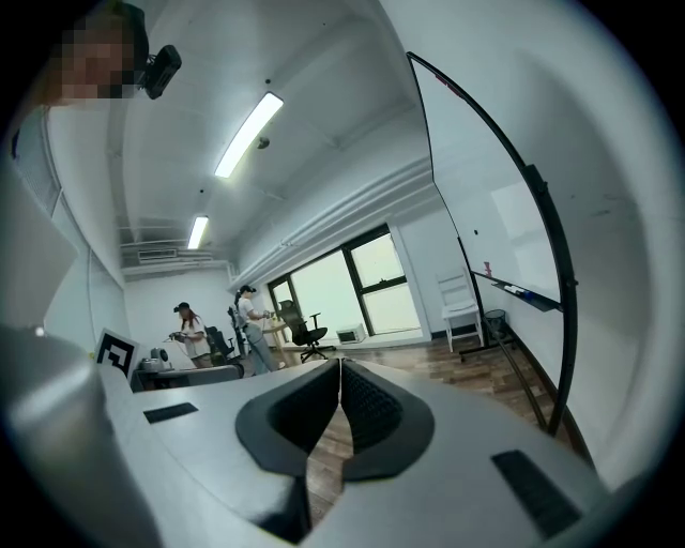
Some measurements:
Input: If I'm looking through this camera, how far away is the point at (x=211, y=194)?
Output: Looks like 234.5 cm.
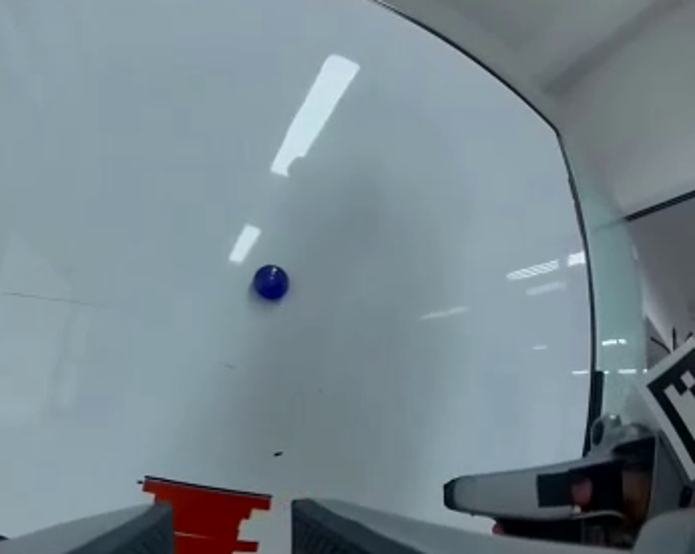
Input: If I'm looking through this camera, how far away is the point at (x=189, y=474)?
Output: Looks like 17.8 cm.
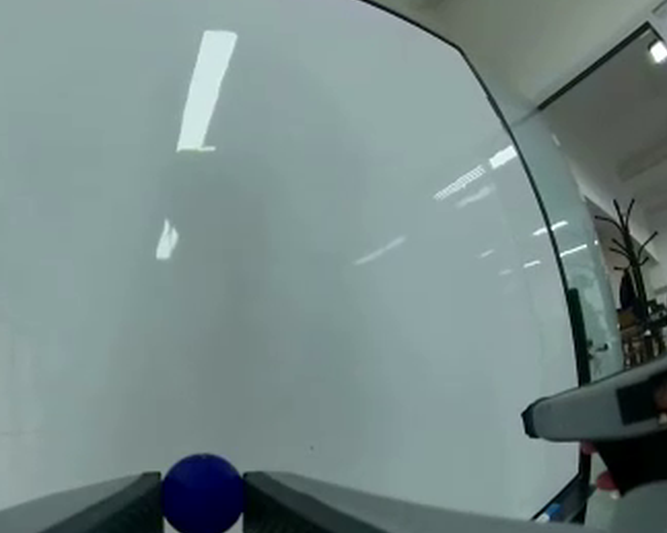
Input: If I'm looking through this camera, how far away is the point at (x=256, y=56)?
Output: Looks like 33.1 cm.
